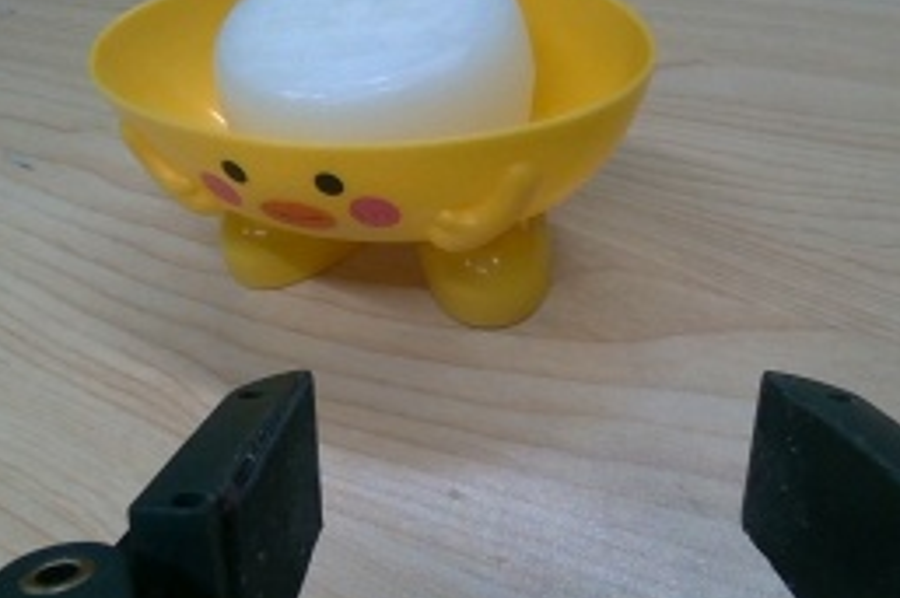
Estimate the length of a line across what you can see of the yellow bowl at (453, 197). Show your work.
True size ≈ 10.2 cm
Edge pixels: (134, 152), (611, 152)
Size in the image = 611 - 134 = 477 px
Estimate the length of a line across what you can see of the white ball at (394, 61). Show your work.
True size ≈ 6.3 cm
Edge pixels: (215, 61), (530, 61)
Size in the image = 530 - 215 = 315 px
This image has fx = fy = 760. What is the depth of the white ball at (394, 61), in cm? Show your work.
Depth = focal length × true size / size in the image = 760 × 6.3 / 315 = 15.2 cm
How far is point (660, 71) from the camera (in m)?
0.24
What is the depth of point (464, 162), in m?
0.14
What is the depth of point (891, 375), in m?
0.16
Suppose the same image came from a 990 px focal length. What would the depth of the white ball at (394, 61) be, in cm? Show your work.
Depth = focal length × true size / size in the image = 990 × 6.3 / 315 = 19.8 cm
